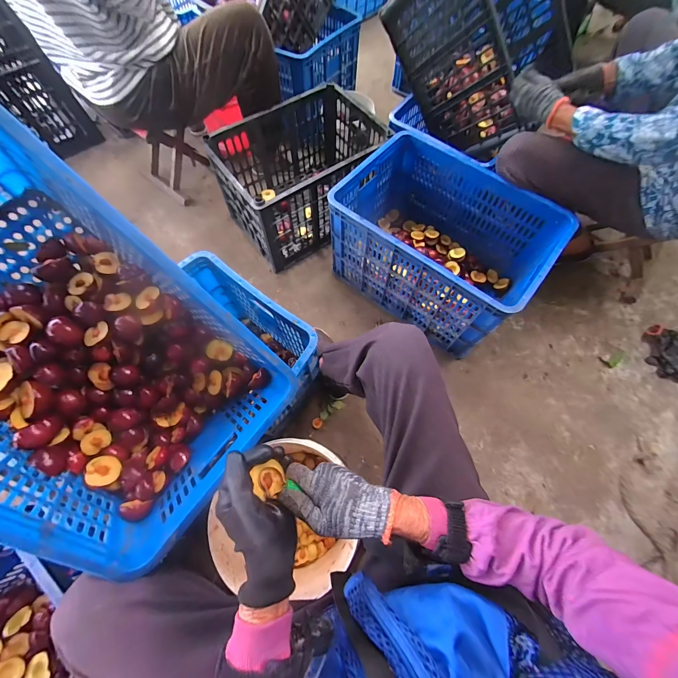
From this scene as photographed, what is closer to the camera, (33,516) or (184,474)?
(33,516)

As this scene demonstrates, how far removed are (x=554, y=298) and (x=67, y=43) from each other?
61.85 inches

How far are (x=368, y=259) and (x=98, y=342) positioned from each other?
2.130ft

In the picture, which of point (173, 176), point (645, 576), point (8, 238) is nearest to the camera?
point (645, 576)

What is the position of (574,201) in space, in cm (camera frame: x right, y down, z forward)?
(78.5, -46.0, 100.3)

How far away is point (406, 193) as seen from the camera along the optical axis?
1.032 meters

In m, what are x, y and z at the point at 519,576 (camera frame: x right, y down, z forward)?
(0.188, 0.246, 0.312)

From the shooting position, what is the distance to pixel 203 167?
119.3cm

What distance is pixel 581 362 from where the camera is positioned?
91.6 cm

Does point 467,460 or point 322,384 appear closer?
point 467,460

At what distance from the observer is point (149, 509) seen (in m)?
0.510

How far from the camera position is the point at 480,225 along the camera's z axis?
941 mm

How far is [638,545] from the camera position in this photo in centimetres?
70.7

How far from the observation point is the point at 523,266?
2.988 feet

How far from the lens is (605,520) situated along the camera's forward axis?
74.0cm

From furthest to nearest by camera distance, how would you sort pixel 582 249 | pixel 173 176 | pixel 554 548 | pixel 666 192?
pixel 173 176 > pixel 582 249 > pixel 666 192 > pixel 554 548

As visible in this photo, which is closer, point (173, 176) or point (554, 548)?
point (554, 548)

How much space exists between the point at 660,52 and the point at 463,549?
1202mm

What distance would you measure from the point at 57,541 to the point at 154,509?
0.143 meters

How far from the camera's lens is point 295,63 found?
1041mm

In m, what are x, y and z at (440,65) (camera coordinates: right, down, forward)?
(0.303, -0.813, 0.893)

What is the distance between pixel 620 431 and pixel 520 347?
32.2 cm

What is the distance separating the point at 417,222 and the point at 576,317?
0.606 metres
